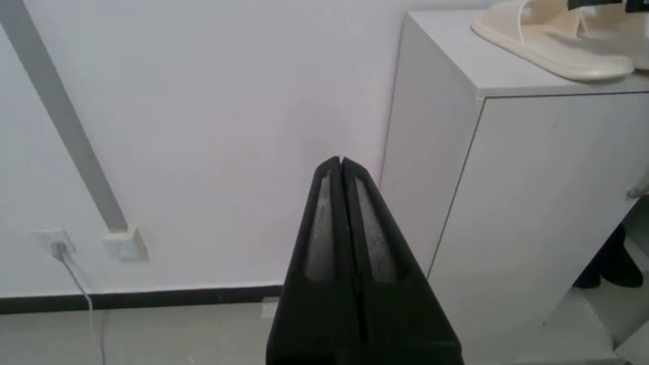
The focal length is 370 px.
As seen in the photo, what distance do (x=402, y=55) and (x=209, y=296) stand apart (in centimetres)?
70.5

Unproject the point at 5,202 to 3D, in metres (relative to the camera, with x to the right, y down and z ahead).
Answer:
(-0.611, 0.037, 0.674)

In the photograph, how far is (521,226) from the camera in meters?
0.436

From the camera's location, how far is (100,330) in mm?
863

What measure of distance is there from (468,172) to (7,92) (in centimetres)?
66.5

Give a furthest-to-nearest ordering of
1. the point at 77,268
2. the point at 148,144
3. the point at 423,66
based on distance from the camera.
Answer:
the point at 77,268 > the point at 148,144 > the point at 423,66

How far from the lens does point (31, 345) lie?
2.738 ft

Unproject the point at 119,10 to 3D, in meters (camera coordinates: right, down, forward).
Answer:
(-0.279, -0.233, 0.487)

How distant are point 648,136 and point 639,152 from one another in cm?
2.1

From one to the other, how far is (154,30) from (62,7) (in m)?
0.120

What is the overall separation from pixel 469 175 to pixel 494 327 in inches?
14.53

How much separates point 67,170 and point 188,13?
1.219 ft

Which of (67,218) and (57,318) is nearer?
(67,218)

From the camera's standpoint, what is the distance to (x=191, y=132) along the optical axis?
0.611 m

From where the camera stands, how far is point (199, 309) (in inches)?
35.72

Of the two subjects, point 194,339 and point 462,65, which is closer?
point 462,65

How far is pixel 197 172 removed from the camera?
66.4 cm

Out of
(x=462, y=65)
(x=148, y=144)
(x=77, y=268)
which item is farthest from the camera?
(x=77, y=268)

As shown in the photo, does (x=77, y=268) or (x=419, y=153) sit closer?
(x=419, y=153)

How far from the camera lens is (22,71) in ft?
1.715

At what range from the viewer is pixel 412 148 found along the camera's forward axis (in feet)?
1.694

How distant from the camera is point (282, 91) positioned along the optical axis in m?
0.581

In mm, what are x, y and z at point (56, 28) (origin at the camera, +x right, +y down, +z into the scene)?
(-372, -214, 494)
